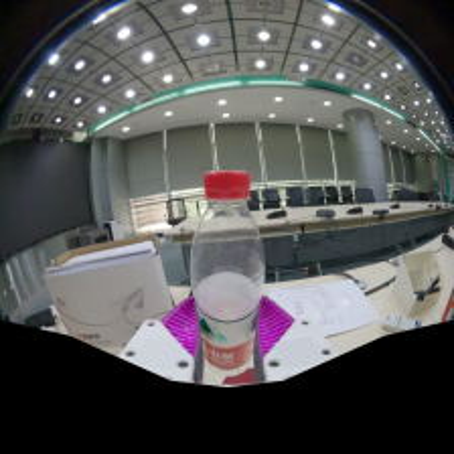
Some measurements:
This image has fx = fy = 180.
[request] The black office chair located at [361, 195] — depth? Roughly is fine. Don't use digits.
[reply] Two hundred fifty-five centimetres.
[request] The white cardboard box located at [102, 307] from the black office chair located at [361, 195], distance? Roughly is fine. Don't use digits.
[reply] Three hundred sixty-four centimetres.
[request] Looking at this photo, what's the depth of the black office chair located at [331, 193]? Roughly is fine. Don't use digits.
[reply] Five hundred centimetres.
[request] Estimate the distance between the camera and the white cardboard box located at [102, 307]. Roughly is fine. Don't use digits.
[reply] Twenty-seven centimetres.
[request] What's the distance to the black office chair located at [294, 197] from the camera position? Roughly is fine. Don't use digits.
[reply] Four hundred seventy-three centimetres.
